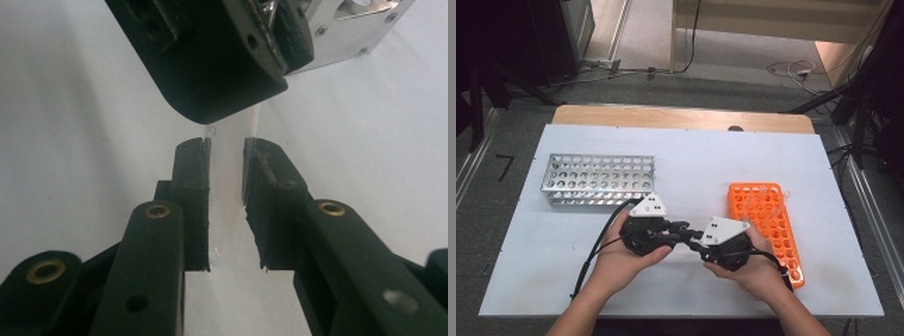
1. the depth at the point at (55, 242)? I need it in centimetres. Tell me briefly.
I'd estimate 13.8cm.
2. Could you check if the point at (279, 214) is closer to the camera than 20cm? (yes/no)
yes
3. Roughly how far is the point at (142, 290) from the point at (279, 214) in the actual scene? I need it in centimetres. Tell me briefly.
Roughly 4.1cm in a straight line.
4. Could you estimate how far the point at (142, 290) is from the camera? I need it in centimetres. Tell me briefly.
It's about 5.0cm away.
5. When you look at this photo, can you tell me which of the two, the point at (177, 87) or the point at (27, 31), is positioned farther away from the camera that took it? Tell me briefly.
That's the point at (27, 31).
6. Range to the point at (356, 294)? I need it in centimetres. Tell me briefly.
Looks like 5.2cm.
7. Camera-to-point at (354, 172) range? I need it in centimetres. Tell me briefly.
It's 20.3cm away.
